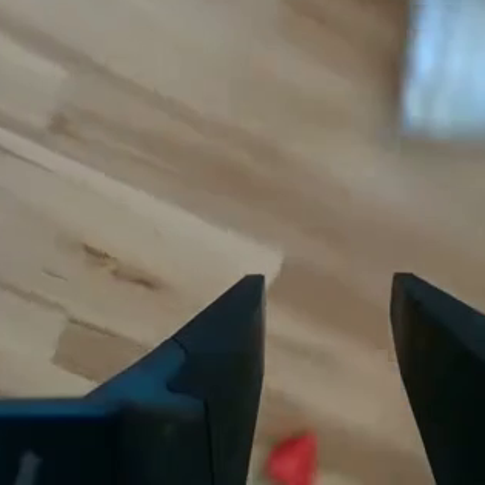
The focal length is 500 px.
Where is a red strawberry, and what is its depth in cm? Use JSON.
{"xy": [293, 461], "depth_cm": 31.3}
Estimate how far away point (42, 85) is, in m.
0.257
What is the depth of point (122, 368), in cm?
30.6
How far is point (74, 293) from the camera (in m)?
0.292
